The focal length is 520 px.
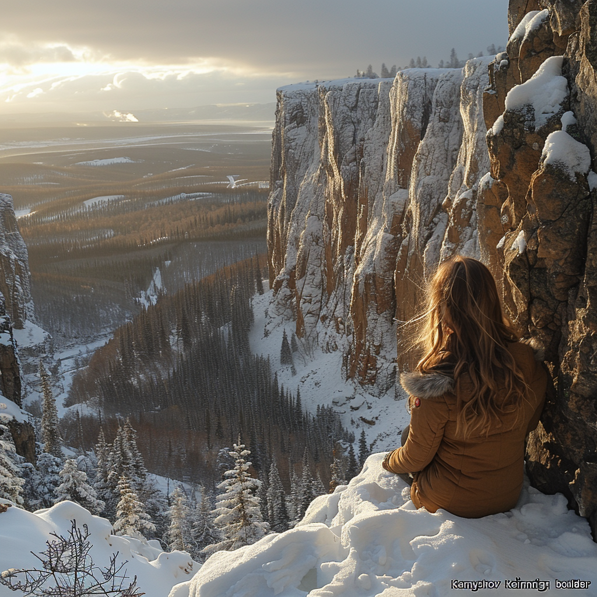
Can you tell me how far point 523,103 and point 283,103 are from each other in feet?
148

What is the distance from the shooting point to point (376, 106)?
37.2 metres

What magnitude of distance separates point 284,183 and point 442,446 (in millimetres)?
45543

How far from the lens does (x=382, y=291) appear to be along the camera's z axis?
32312 millimetres

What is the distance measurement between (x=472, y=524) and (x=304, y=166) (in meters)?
44.4

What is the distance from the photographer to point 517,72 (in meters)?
5.20

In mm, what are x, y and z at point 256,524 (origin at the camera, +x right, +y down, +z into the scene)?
(-1086, 5900, 13461)

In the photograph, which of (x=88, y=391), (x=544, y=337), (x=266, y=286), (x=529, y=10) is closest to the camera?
(x=544, y=337)

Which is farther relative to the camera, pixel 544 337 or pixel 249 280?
pixel 249 280

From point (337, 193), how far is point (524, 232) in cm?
3513

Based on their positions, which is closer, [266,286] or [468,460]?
[468,460]

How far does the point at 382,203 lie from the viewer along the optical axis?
3344cm

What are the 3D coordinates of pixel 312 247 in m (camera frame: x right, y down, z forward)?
(1.17, -4.19, 42.41)

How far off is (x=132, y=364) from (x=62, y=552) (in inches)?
1752

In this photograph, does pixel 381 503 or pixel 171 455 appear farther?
pixel 171 455

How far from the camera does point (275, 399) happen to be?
3631cm

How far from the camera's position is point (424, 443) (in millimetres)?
3604

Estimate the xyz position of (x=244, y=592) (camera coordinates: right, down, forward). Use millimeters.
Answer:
(-377, 2054, 3615)

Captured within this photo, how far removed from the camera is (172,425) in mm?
35938

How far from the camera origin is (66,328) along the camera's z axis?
64.9 metres

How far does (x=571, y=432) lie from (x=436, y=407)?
132cm

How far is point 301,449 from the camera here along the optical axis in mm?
31562

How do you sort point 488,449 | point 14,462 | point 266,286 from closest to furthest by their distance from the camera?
point 488,449 < point 14,462 < point 266,286
